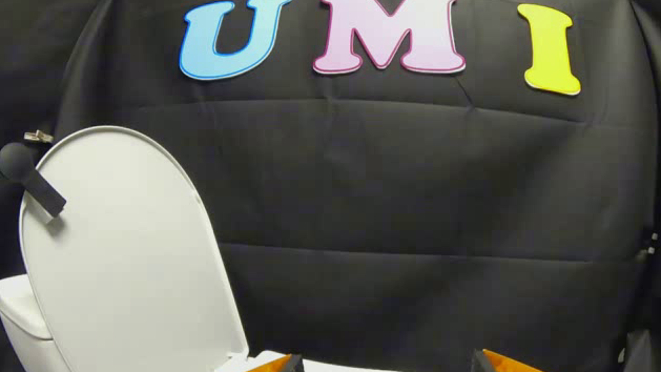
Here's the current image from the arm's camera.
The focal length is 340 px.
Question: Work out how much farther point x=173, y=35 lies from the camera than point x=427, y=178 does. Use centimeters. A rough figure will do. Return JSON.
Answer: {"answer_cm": 14}

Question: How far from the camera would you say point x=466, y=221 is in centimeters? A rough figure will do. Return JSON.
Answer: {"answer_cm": 72}

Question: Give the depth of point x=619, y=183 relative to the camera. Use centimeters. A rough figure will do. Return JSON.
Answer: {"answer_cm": 65}

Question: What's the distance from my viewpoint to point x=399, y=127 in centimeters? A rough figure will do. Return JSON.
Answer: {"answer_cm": 76}

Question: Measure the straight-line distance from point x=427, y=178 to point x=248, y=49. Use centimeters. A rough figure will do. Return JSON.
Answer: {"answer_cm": 60}

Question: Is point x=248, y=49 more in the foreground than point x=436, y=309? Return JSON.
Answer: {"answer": false}

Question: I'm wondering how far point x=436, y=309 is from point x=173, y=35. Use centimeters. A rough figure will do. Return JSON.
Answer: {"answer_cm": 114}

